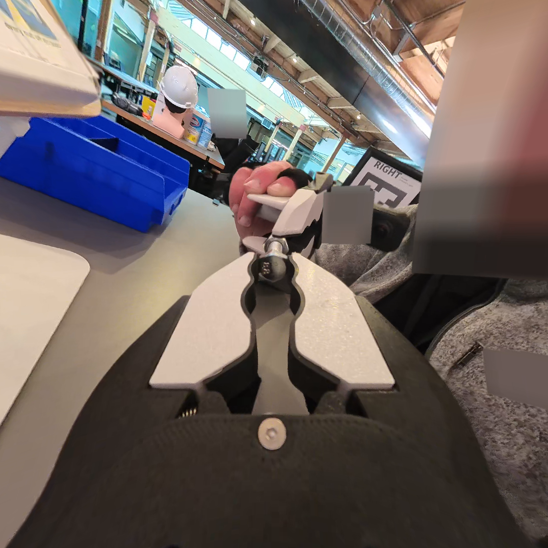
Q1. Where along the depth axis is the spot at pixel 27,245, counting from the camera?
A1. About 24.4cm from the camera.

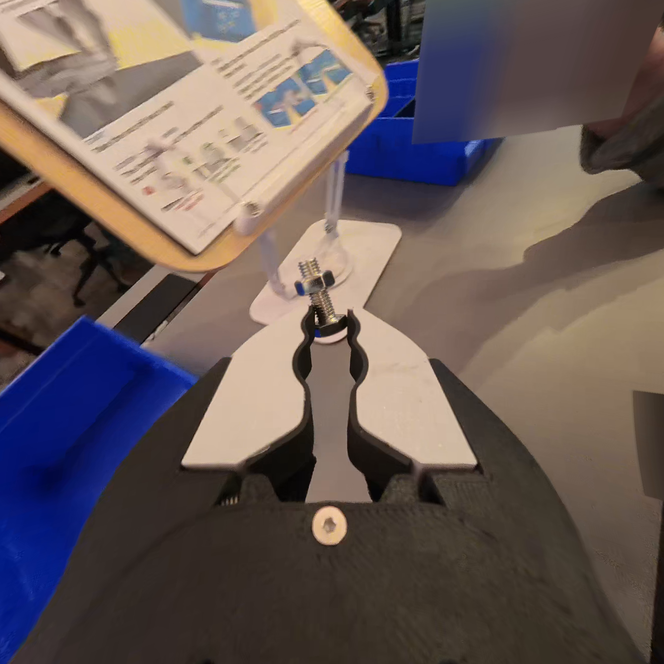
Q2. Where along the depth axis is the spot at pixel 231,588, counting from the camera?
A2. About 4.2cm from the camera.

